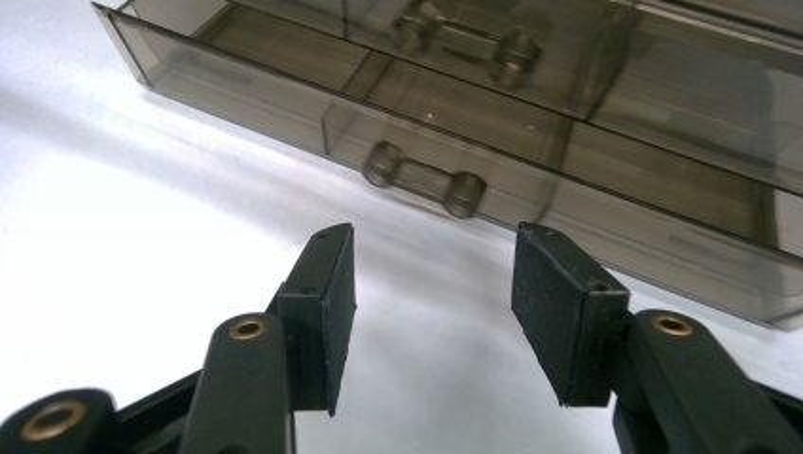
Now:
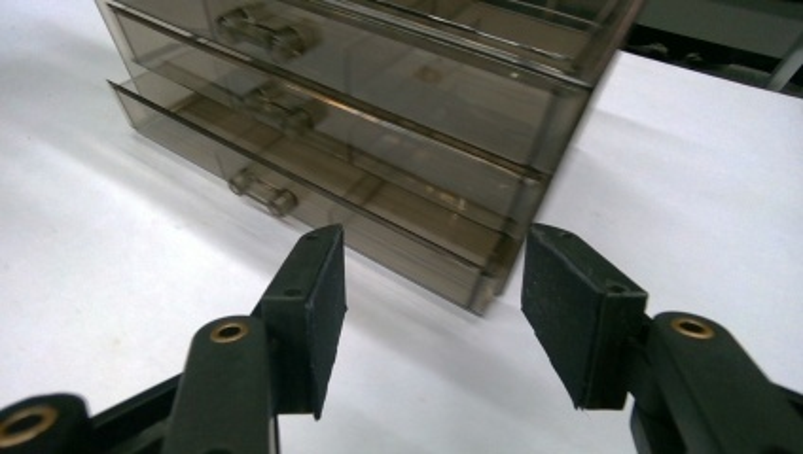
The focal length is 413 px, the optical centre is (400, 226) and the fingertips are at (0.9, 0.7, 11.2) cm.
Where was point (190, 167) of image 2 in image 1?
[262, 142]
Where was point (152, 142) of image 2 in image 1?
[182, 106]
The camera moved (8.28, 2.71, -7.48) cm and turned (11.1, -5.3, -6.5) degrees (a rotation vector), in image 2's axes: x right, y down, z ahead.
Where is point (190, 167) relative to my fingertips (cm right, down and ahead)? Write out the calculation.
In image 1: (262, 142)
Lens distortion: small
Without the rotation = (262, 142) rotated by (-11.1, 5.3, 6.5) degrees = (311, 212)
Parallax in x = 311 - 190 = 121 px
Pixels from centre = 311 - 400 = -89 px
Depth = (focal length · move right - pixels from centre · move ahead) / parallax = (413 · 8.28 - (-89) · (-7.48)) / 121 = (3419.64 - 665.72) / 121 = 2753.92 / 121 = 22.8 cm
Right of the camera ≈ -11.8 cm
Down from the camera ≈ -3.3 cm
Offset = (right, down, depth) - fingertips = (-11.8, -3.3, 22.8) - (0.9, 0.7, 11.2) = (-12.7, -4.0, 11.6) cm
Is that point where the fingertips would close? no
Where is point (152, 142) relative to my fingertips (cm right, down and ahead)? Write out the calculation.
In image 1: (182, 106)
Lens distortion: small
Without the rotation = (182, 106) rotated by (-11.1, 5.3, 6.5) degrees = (245, 172)
Parallax in x = 245 - 152 = 93 px
Pixels from centre = 245 - 400 = -155 px
Depth = (focal length · move right - pixels from centre · move ahead) / parallax = (413 · 8.28 - (-155) · (-7.48)) / 93 = (3419.64 - 1159.4) / 93 = 2260.24 / 93 = 24.3 cm
Right of the camera = (x - centre x) · depth / focal length = (152 - 400) · 24.3 / 413 = -14.6 cm
Down from the camera = (y - centre y) · depth / focal length = (142 - 226) · 24.3 / 413 = -4.9 cm
Offset = (right, down, depth) - fingertips = (-14.6, -4.9, 24.3) - (0.9, 0.7, 11.2) = (-15.5, -5.6, 13.1) cm
Is that point where the fingertips would close? no
